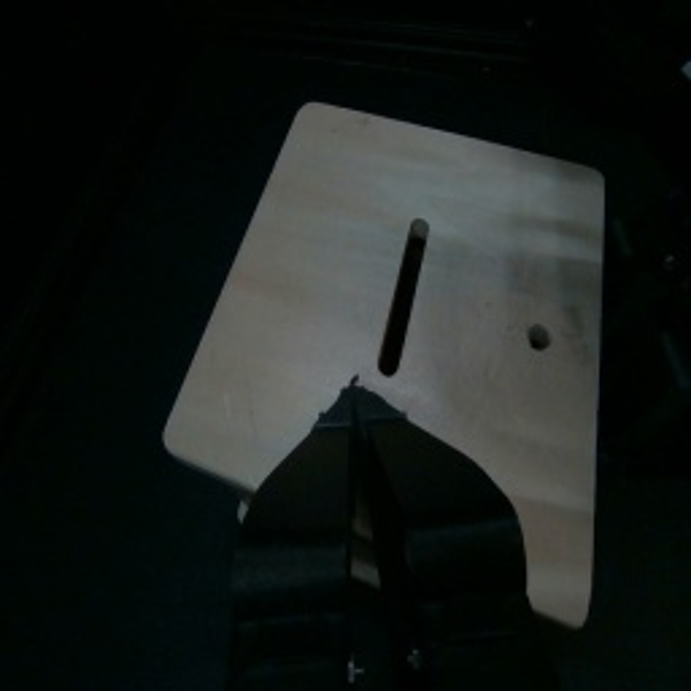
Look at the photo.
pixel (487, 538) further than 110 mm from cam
No.
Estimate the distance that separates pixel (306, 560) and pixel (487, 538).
31 mm or so.
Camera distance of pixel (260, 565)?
The camera is 71 mm from pixel (260, 565).
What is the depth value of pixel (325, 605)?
It's about 70 mm away.
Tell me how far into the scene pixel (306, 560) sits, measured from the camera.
Somewhere near 71 mm.
